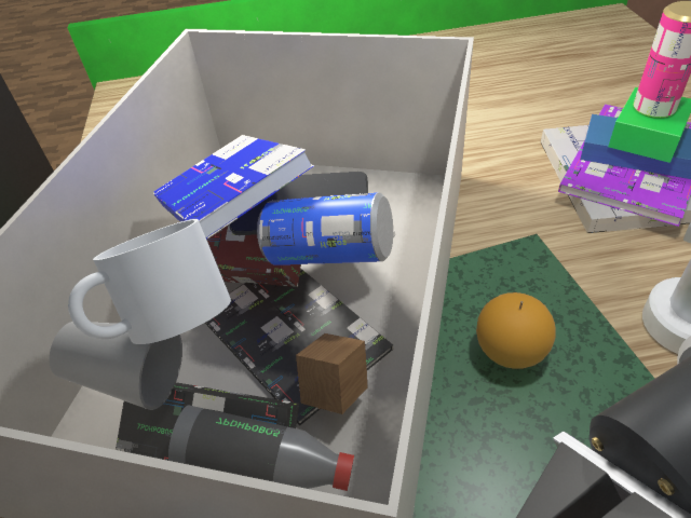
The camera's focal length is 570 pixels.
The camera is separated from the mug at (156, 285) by 17 inches.
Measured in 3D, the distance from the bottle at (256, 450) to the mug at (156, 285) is 6 inches.
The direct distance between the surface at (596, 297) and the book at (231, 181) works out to 18 inches.
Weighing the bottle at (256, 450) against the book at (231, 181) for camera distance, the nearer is the bottle.
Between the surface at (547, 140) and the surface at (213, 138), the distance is 21 inches.
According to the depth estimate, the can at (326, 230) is 21 inches from the camera.
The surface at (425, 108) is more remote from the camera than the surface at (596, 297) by 4 inches.
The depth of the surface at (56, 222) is 23 inches.
